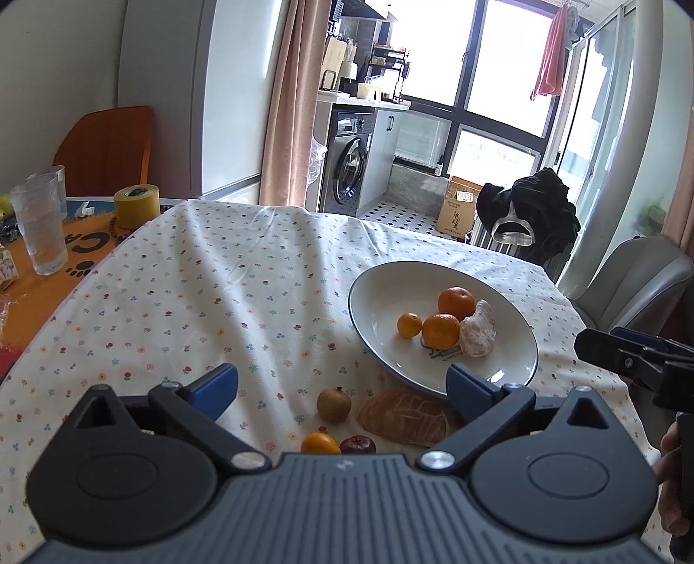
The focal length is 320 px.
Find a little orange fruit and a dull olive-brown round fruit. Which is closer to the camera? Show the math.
Little orange fruit: pixel (442, 328), depth ≈ 30.1 cm
Dull olive-brown round fruit: pixel (333, 404), depth ≈ 23.3 cm
Depths: 23.3 < 30.1
Answer: dull olive-brown round fruit
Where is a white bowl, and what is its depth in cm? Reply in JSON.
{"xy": [389, 290], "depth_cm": 36.1}
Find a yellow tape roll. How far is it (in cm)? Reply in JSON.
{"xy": [135, 204], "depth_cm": 41.6}
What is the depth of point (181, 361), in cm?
25.3
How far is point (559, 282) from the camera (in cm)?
121.5
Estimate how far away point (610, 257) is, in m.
0.950
